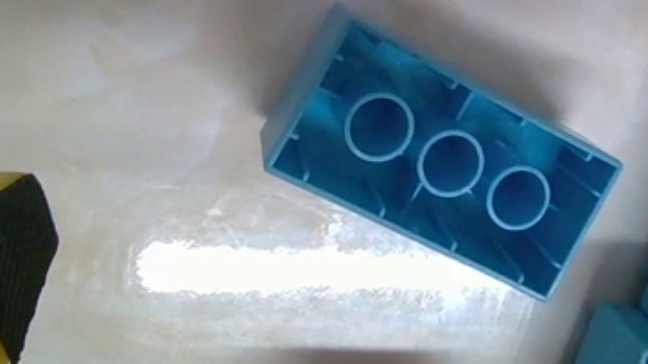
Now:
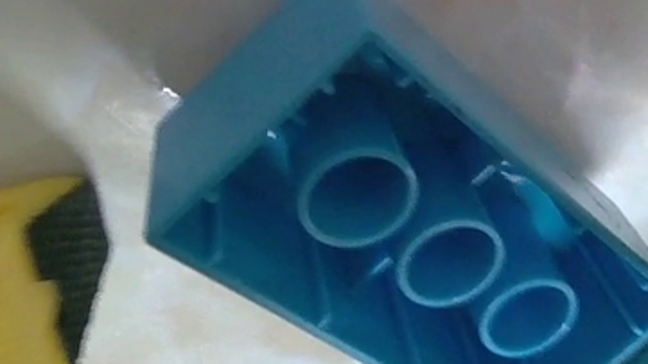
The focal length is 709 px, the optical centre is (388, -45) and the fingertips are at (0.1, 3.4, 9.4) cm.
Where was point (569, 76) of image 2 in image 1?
[518, 53]
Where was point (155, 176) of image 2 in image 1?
[263, 151]
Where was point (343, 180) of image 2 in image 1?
[371, 125]
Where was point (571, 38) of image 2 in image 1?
[509, 28]
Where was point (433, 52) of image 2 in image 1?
[412, 47]
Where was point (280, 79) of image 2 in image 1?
[318, 68]
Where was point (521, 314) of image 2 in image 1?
[514, 198]
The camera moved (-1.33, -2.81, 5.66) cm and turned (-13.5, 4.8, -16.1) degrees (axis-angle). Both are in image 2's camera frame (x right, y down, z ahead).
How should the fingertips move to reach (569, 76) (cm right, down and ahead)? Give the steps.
Match in image 1: (518, 53)
Lens distortion: small
Corrected for the turn = (518, 53) rotated by (13.5, -4.8, 16.1) degrees = (449, -90)
Shift in y = -90 - 76 = -166 px
Pixels from centre = -90 - (-45) = -45 px
Depth = (focal length × move down - pixels from centre × move ahead) / shift = (709 × (-2.81) - (-45) × 5.66) / (-166) = (-1992.29 - (-254.7)) / (-166) = -1737.59 / (-166) = 10.5 cm
Right of the camera = (x - centre x) × depth / focal length = (569 - 388) × 10.5 / 709 = 2.7 cm
Down from the camera = (y - centre y) × depth / focal length = (76 - (-45)) × 10.5 / 709 = 1.8 cm
From the fingertips = (right, down, depth) - fingertips = (2.7, 1.8, 10.5) - (0.1, 3.4, 9.4) = (2.6, -1.6, 1.1) cm
Is that point where the fingertips would close? no
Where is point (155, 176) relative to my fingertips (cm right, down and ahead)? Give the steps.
Match in image 1: (263, 151)
Lens distortion: small
Corrected for the turn = (263, 151) rotated by (13.5, -4.8, 16.1) degrees = (180, -66)
Shift in y = -66 - 176 = -242 px
Pixels from centre = -66 - (-45) = -21 px
Depth = (focal length × move down - pixels from centre × move ahead) / shift = (709 × (-2.81) - (-21) × 5.66) / (-242) = (-1992.29 - (-118.86)) / (-242) = -1873.43 / (-242) = 7.7 cm
Right of the camera = (x - centre x) × depth / focal length = (155 - 388) × 7.7 / 709 = -2.5 cm
Down from the camera = (y - centre y) × depth / focal length = (176 - (-45)) × 7.7 / 709 = 2.4 cm
From the fingertips = (right, down, depth) - fingertips = (-2.5, 2.4, 7.7) - (0.1, 3.4, 9.4) = (-2.6, -1.0, -1.7) cm
Is that point where the fingertips would close? maybe
